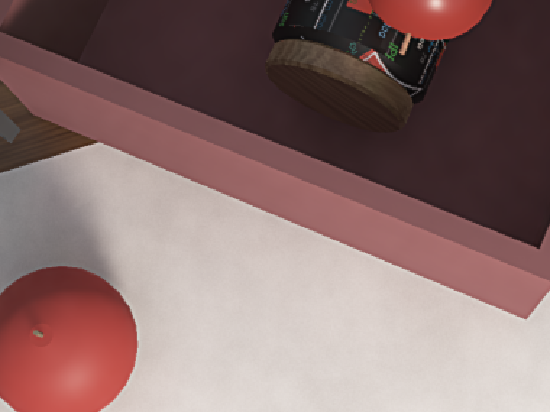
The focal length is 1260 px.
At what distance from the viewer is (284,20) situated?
64.8 cm

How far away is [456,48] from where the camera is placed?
70.8 cm

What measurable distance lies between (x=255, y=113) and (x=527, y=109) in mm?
151

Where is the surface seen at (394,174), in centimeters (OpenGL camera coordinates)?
(6.6, 1.8, -69.5)

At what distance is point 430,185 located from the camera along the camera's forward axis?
2.269 feet

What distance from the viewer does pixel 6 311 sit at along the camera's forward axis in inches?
24.77

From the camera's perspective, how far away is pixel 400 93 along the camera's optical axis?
0.64 metres

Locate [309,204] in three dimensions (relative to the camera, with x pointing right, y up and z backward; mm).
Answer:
(17, 1, -627)

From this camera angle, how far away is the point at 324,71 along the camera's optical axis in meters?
0.62

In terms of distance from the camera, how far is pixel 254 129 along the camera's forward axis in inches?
27.85

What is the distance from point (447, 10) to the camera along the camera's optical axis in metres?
0.58

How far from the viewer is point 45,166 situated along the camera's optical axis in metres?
0.72

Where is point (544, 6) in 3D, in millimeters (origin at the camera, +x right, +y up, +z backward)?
(152, 112, -709)
